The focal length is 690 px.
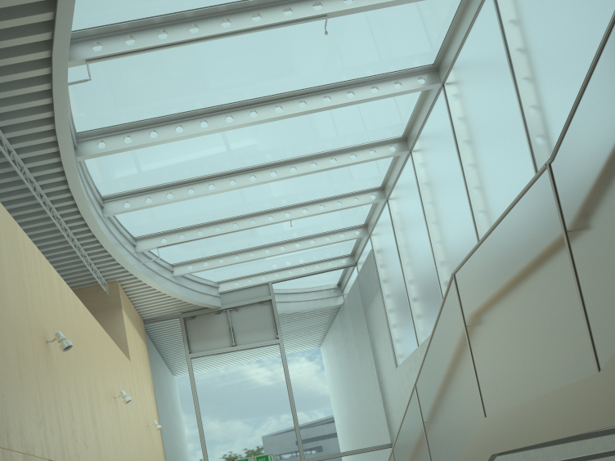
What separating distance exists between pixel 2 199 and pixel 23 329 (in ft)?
10.7

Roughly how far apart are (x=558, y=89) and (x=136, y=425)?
757 centimetres

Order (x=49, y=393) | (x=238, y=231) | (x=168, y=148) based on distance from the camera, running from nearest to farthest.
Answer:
(x=49, y=393) < (x=168, y=148) < (x=238, y=231)

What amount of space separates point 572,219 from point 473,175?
540 centimetres

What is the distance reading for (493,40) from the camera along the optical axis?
7702 mm

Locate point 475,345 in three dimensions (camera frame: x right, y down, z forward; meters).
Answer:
(1.10, 0.73, 4.50)

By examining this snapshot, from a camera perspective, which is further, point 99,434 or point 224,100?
point 224,100

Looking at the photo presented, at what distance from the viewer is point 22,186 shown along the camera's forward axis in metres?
8.20

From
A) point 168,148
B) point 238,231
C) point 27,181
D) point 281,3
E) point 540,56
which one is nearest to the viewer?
point 540,56

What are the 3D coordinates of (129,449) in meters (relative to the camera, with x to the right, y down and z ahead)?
(-2.51, 3.02, 9.35)

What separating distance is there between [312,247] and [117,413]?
585 centimetres

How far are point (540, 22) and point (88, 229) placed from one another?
19.9ft

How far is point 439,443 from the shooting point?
5.48 metres

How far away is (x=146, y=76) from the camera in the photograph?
25.8ft

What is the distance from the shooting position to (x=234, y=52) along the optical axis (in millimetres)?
7913

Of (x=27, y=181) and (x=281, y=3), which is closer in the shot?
(x=281, y=3)

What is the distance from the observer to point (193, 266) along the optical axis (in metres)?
13.5

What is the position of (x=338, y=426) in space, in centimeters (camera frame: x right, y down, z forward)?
(67, 404, 1417)

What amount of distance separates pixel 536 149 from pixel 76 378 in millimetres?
5043

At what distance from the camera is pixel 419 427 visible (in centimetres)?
605

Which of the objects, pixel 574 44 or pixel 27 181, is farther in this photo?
pixel 27 181

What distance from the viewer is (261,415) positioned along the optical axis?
556 inches

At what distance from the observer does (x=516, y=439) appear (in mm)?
3913
